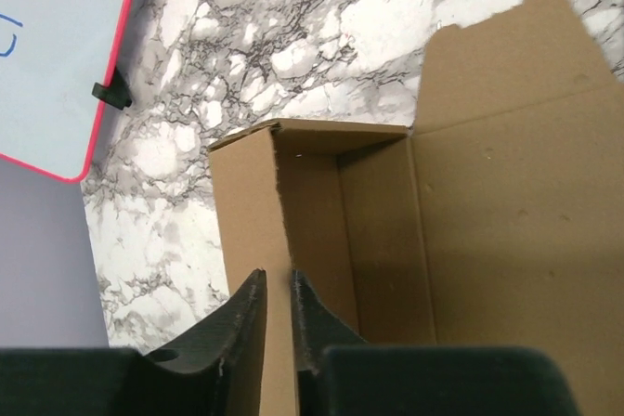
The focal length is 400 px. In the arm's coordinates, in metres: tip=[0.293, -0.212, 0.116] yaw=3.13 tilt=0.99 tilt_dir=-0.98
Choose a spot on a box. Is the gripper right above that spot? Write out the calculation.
Box: pixel (481, 229)
Where the gripper would land: (397, 246)
Error right in the image ≈ 0.043 m
Error up in the image ≈ 0.012 m
Image right, in the arm's axes = (cos(yaw), sin(yaw)) = (cos(3.13), sin(3.13)) = (-1.000, 0.012)
Image up, in the arm's axes = (-sin(yaw), cos(yaw)) = (-0.012, -1.000)
Move = error right × image right + error up × image up = 0.043 × (-1.000, 0.012) + 0.012 × (-0.012, -1.000) = (-0.043, -0.011) m
Target = tip + move = (0.293, -0.212) + (-0.043, -0.011) = (0.250, -0.223) m
Length of the move = √((-0.043)² + (-0.011)²) = 0.044 m
Lined up (within 0.02 m)? 0.044 ≥ 0.02, so no
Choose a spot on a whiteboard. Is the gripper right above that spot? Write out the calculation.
Whiteboard: pixel (6, 59)
Where the gripper would land: (397, 246)
Error right in the image ≈ -0.357 m
Error up in the image ≈ 0.149 m
Image right, in the arm's axes = (cos(yaw), sin(yaw)) = (cos(3.13), sin(3.13)) = (-1.000, 0.012)
Image up, in the arm's axes = (-sin(yaw), cos(yaw)) = (-0.012, -1.000)
Move = error right × image right + error up × image up = -0.357 × (-1.000, 0.012) + 0.149 × (-0.012, -1.000) = (0.355, -0.153) m
Target = tip + move = (0.293, -0.212) + (0.355, -0.153) = (0.648, -0.365) m
Length of the move = √(0.355² + (-0.153)²) = 0.387 m
Lined up (within 0.02 m)? 0.387 ≥ 0.02, so no
